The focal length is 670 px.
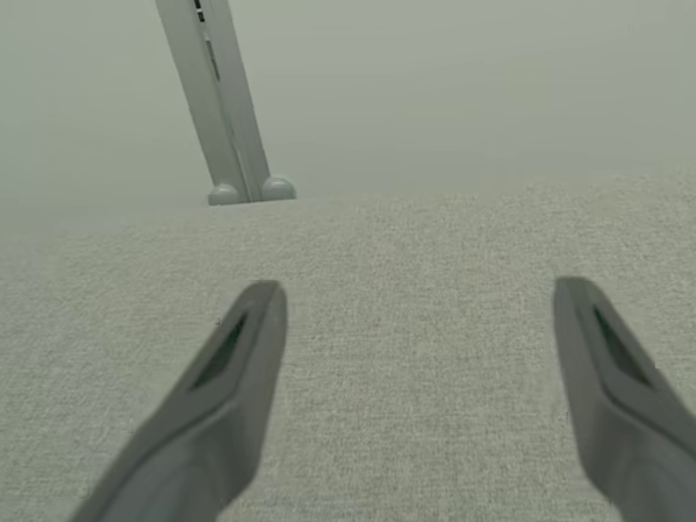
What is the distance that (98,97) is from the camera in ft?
2.576

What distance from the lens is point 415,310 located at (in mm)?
325

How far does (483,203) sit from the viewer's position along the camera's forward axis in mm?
417

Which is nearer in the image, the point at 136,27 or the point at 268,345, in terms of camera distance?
the point at 268,345

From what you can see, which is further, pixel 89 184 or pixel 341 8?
pixel 89 184

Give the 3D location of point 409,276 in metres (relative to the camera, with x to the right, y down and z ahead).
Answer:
(0.033, 0.008, 0.351)

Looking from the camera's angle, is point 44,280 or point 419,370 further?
point 44,280

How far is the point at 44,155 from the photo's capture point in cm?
82.9

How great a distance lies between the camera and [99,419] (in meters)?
0.296

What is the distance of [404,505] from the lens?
0.237 metres

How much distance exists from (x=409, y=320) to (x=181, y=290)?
0.440ft

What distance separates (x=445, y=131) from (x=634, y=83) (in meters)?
0.217

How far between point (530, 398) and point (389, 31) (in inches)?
21.45

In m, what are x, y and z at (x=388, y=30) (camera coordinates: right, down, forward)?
(0.044, -0.249, 0.717)

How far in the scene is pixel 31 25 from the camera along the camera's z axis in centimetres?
74.6

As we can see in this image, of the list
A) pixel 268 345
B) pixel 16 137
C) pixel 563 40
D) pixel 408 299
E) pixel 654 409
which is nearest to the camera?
pixel 654 409

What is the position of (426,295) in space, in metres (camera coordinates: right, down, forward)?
(0.039, 0.017, 0.335)

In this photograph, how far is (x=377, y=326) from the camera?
32.0 centimetres

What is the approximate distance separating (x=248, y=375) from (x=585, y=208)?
342mm

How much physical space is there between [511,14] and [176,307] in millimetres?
517

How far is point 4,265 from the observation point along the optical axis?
0.440 meters

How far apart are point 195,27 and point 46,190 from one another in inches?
11.53

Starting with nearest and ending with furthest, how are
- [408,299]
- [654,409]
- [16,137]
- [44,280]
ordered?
1. [654,409]
2. [408,299]
3. [44,280]
4. [16,137]
